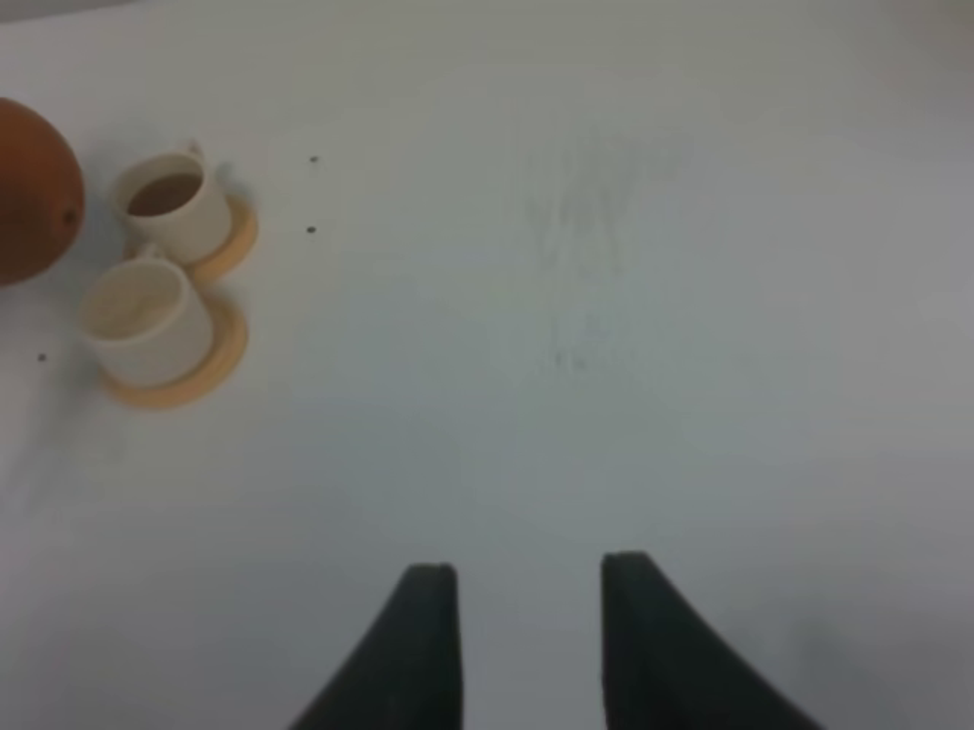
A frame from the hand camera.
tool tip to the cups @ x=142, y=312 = 16.5 in.
